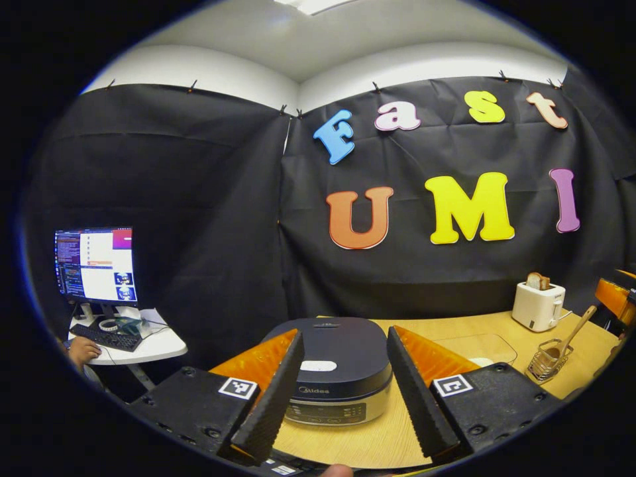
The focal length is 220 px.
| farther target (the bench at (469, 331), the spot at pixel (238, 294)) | spot at pixel (238, 294) |
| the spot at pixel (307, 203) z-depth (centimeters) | 99 |
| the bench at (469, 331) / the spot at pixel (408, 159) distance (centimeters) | 76 |
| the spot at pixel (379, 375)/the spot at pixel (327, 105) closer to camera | spot at pixel (379, 375) |
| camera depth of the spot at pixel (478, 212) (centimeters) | 57 |
